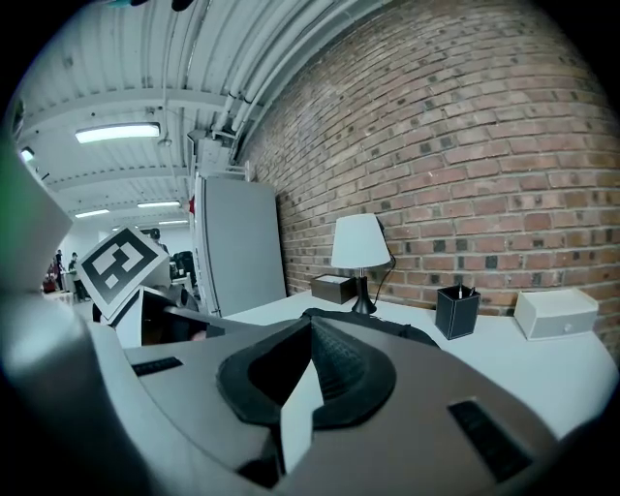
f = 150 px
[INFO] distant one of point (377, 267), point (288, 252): Point (288, 252)
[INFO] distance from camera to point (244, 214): 91.4 cm
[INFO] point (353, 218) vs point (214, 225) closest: Point (353, 218)
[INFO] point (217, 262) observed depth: 78.8 cm
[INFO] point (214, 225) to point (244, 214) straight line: 20.9 cm
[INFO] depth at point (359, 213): 63.9 cm
